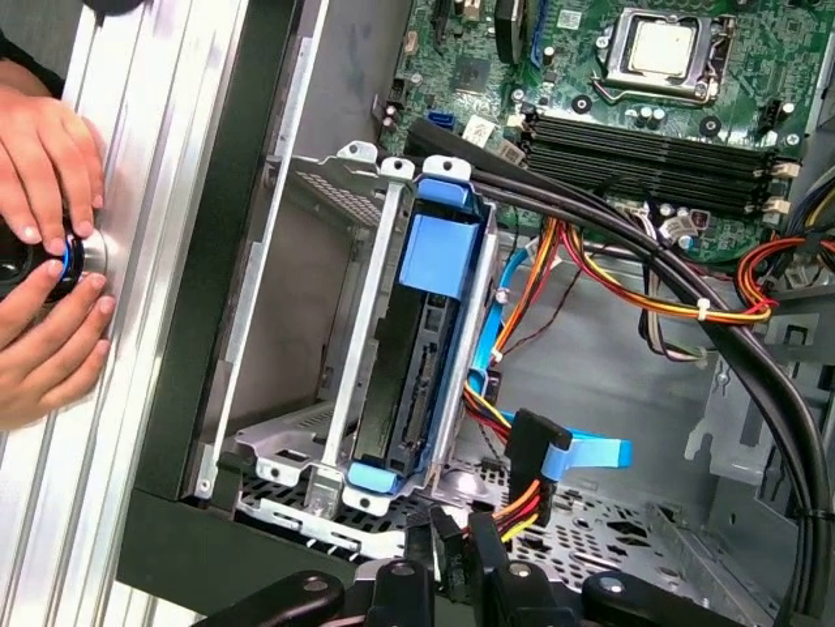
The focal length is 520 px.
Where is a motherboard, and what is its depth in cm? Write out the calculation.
Location: (723, 75)
Opposite edges: (382, 131), (806, 131)
Span in pixels = 806 - 382 = 424 px
Real span ≈ 24.8 cm
Depth = focal length · real span / span in pixels = 520 · 24.8 / 424 = 30.4 cm
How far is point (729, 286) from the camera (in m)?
0.296
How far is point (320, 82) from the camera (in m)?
0.247
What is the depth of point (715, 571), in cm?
23.9
